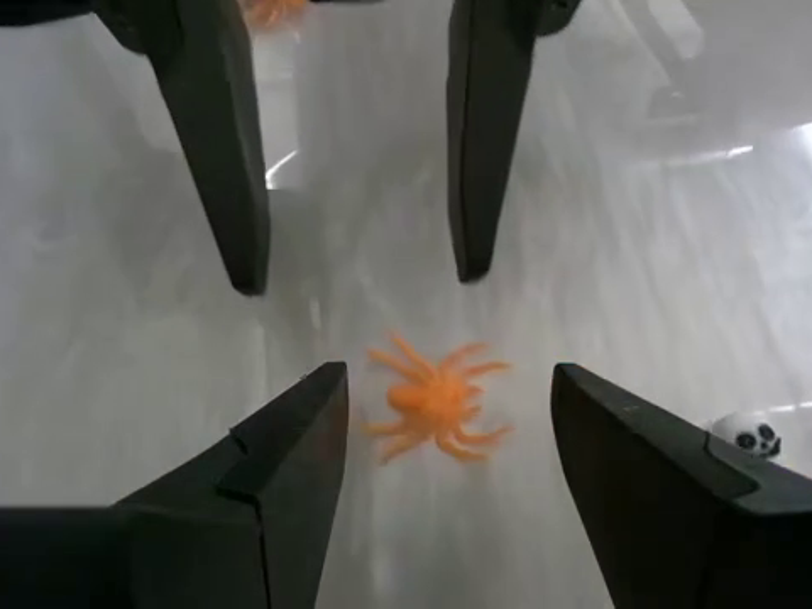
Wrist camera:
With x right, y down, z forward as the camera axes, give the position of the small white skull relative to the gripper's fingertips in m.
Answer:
(0.055, 0.006, -0.002)
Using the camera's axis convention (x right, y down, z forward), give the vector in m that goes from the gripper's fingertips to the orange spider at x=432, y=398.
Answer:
(-0.006, 0.002, 0.010)
